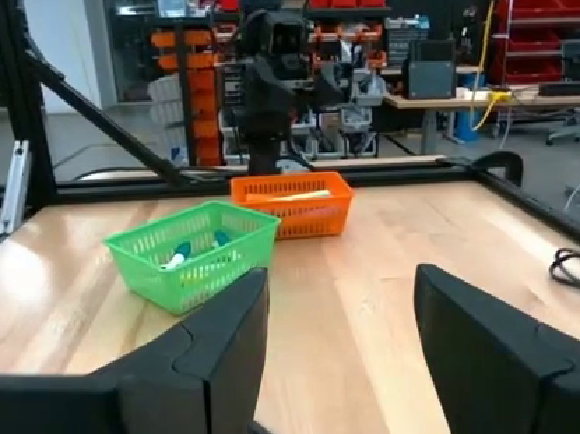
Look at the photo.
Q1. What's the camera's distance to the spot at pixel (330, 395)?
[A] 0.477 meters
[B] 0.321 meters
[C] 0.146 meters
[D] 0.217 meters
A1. [B] 0.321 meters

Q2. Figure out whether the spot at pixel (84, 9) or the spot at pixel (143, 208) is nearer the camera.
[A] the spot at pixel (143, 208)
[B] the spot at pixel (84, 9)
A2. [A] the spot at pixel (143, 208)

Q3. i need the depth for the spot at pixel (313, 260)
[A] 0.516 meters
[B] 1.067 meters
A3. [A] 0.516 meters

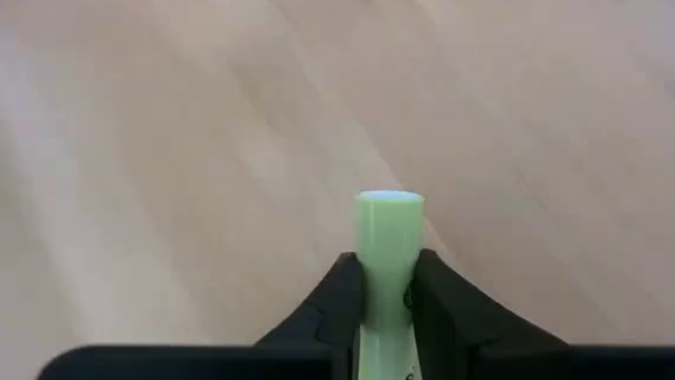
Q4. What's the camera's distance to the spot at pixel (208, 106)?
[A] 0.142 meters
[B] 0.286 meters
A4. [A] 0.142 meters

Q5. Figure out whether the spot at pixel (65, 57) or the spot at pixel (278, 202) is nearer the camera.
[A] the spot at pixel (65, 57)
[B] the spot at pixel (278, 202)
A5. [B] the spot at pixel (278, 202)

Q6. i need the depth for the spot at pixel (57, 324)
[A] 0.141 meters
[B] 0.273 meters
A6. [A] 0.141 meters

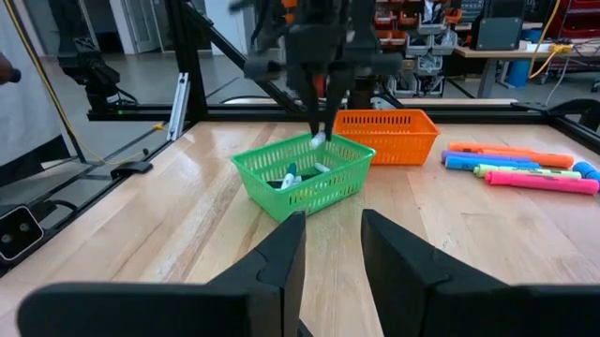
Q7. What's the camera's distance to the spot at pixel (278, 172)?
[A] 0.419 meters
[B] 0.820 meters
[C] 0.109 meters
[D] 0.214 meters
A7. [A] 0.419 meters

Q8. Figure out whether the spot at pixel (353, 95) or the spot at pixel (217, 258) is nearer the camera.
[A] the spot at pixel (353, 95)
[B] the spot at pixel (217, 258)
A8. [B] the spot at pixel (217, 258)

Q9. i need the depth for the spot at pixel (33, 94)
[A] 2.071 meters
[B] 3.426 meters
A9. [A] 2.071 meters

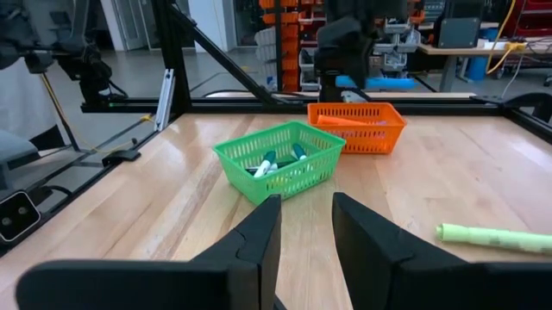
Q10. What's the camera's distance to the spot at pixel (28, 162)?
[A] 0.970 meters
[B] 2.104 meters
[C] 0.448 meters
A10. [B] 2.104 meters

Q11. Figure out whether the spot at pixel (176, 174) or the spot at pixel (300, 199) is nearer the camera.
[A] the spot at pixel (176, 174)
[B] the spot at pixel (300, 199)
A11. [B] the spot at pixel (300, 199)

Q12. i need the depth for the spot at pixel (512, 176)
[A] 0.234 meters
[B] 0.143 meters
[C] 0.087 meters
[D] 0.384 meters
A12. [D] 0.384 meters

